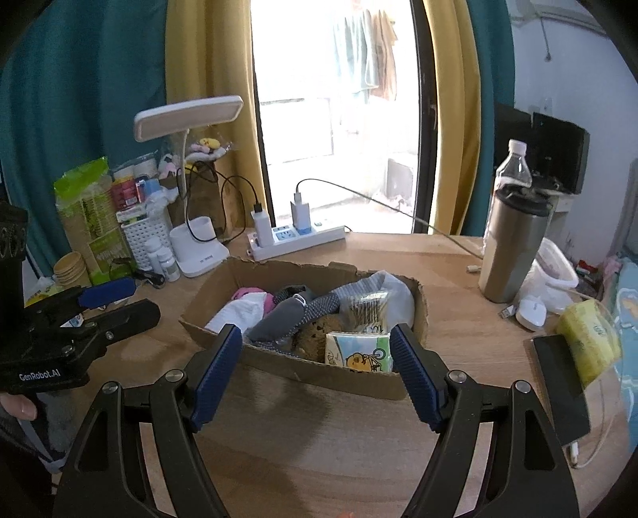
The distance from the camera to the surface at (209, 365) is 0.082 metres.
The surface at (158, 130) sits 0.231 metres from the camera.
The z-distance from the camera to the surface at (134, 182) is 0.376 metres.
